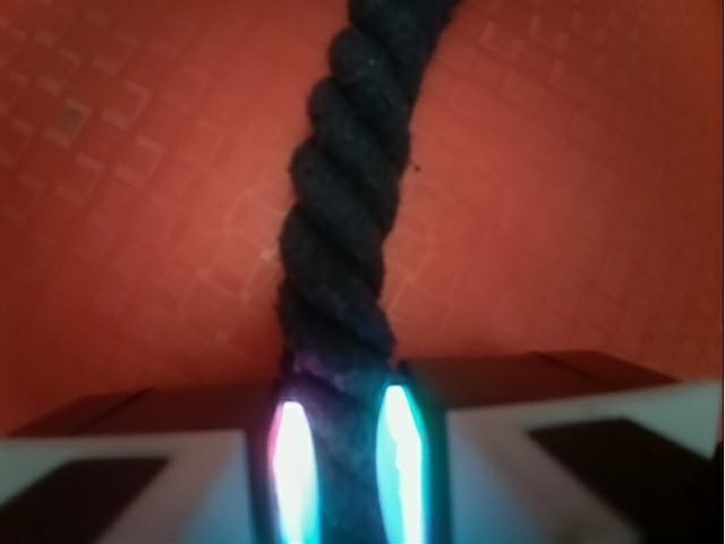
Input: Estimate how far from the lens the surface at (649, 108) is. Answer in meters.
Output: 0.076 meters.
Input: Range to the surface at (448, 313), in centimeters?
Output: 6.7 centimeters.
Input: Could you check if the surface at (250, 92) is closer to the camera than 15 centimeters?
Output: Yes.
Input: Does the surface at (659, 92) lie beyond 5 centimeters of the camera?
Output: Yes.
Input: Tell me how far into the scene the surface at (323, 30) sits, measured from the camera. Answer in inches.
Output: 2.7 inches.
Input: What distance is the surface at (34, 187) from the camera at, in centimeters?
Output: 6.0 centimeters.
